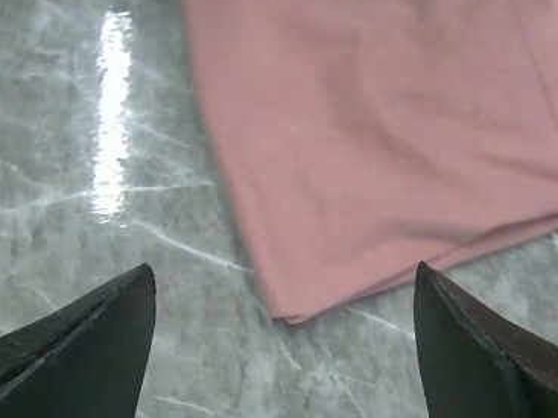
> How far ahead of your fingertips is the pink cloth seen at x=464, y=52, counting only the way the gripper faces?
approx. 19.0 centimeters
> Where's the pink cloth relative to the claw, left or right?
right
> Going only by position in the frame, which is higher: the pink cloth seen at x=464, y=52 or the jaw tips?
the pink cloth seen at x=464, y=52
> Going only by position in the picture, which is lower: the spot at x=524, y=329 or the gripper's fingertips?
the spot at x=524, y=329
